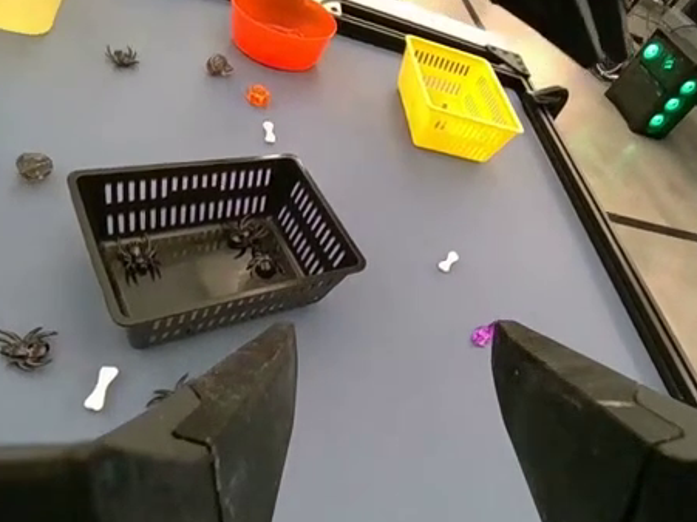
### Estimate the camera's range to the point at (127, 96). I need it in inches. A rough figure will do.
approximately 17 inches

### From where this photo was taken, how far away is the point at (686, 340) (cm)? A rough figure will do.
approximately 191 centimetres

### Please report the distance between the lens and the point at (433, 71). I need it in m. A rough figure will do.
approximately 0.62 metres

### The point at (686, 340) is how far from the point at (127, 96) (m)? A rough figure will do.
approximately 2.13 metres

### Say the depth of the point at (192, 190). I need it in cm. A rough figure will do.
approximately 34 centimetres

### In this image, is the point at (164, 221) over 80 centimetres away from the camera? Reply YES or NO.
NO

